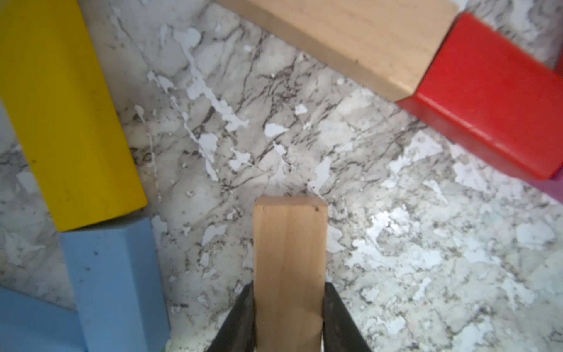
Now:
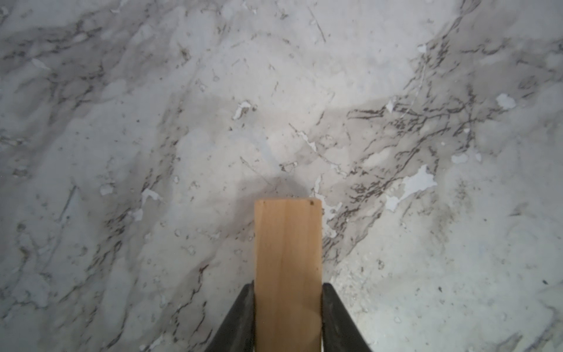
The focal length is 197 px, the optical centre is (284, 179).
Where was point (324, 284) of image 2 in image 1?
on the gripper
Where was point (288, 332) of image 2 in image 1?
moved
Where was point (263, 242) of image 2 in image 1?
moved
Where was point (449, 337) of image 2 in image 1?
out of view
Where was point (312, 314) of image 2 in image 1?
moved
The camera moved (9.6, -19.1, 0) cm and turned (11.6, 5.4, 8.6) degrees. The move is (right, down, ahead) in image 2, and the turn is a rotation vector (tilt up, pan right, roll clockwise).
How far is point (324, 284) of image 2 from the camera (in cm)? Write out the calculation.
In image 1: it moves with the camera, so can't triangulate
Estimated depth ≈ 9.1 cm
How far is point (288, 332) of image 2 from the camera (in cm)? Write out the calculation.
In image 1: it moved, so can't triangulate
Estimated depth ≈ 7.9 cm
